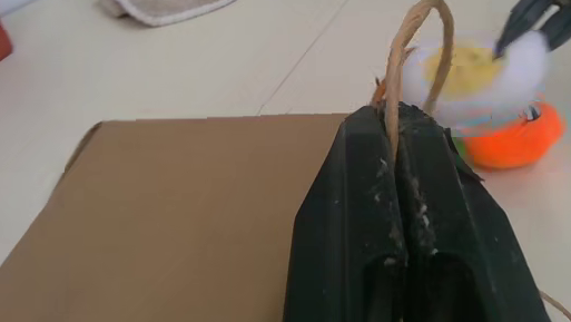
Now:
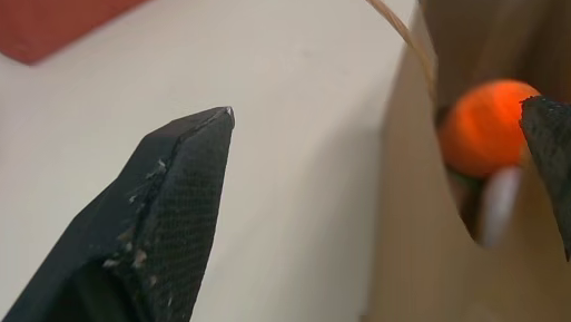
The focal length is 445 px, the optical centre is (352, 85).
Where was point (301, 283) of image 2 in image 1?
out of view
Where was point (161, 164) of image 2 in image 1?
on the gripper
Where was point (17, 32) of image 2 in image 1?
out of view
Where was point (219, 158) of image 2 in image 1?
on the gripper
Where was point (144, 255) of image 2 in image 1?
on the gripper
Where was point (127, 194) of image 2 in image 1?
on the gripper
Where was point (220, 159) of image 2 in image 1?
on the gripper
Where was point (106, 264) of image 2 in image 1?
on the gripper
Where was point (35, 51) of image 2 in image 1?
out of view
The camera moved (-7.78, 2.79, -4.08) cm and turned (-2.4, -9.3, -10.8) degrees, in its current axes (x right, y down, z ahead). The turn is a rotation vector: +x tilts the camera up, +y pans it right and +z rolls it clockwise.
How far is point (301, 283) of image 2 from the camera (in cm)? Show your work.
In image 1: out of view, so can't triangulate
Depth ≈ 26.2 cm
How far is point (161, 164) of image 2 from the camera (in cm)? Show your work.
In image 1: it moves with the camera, so can't triangulate
Depth ≈ 6.9 cm
